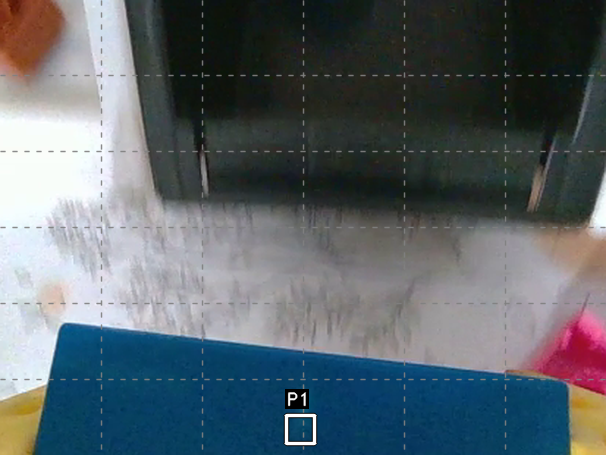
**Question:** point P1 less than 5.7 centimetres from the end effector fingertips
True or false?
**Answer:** true

